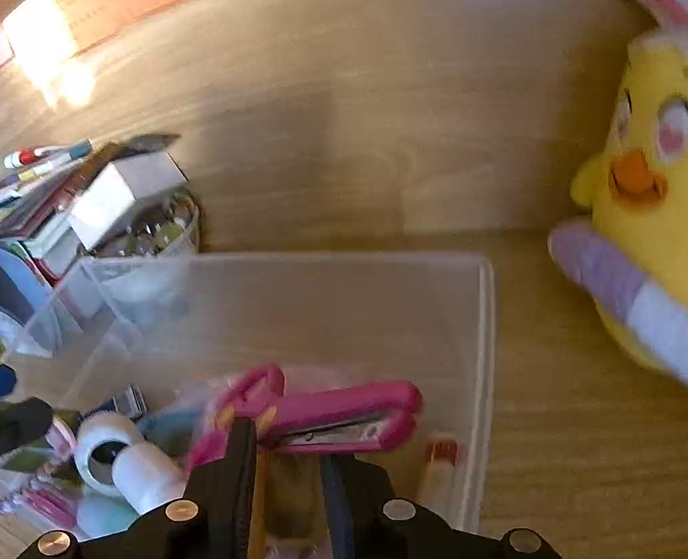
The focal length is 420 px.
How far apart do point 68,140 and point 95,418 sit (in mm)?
283

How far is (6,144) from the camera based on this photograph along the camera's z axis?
316 millimetres

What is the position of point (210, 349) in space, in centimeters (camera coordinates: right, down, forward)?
(-8.8, 4.6, 26.2)

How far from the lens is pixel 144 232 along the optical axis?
0.955 feet

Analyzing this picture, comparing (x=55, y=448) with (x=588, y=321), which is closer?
(x=55, y=448)

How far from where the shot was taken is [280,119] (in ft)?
0.928

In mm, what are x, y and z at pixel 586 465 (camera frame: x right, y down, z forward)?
(122, 83, 162)

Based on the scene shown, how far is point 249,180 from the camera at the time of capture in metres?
0.319

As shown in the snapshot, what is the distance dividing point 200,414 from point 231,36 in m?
0.243

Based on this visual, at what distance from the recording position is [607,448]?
0.165 metres

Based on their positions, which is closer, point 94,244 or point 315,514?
point 315,514

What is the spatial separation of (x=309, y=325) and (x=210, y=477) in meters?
0.147

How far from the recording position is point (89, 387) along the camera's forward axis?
243mm

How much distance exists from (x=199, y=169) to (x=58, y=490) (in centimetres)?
25.9

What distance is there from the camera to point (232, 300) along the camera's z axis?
23.0cm

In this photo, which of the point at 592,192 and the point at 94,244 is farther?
the point at 94,244

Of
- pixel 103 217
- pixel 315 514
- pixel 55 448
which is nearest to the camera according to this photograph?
pixel 315 514

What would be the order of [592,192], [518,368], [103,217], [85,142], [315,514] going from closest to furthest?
[315,514] → [518,368] → [592,192] → [103,217] → [85,142]

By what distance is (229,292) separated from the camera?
0.742 feet

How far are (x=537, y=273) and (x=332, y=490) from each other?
0.233 metres

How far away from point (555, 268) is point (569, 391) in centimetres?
10.1

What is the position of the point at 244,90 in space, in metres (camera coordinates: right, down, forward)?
(-0.066, -0.137, 0.271)

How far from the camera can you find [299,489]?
13.6 centimetres
